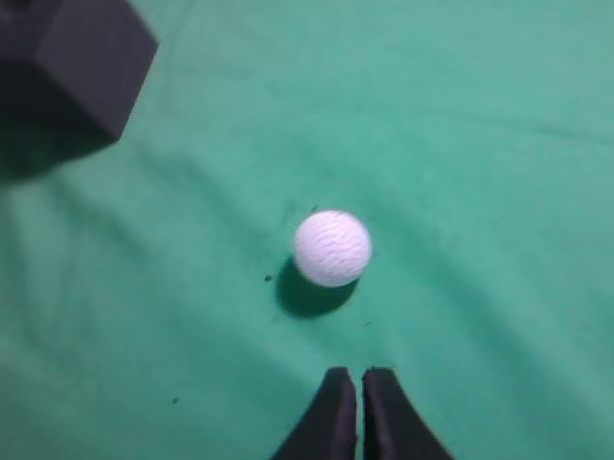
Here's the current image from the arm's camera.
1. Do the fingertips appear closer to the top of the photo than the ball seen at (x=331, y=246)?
no
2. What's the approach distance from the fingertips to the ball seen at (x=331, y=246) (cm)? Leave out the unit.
15.3
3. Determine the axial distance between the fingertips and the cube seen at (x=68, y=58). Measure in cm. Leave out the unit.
20.2
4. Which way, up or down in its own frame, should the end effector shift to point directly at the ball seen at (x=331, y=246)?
down
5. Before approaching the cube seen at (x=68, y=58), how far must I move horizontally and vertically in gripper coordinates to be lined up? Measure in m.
0.139 left, then 0.041 up
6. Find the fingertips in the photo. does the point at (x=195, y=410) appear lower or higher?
lower
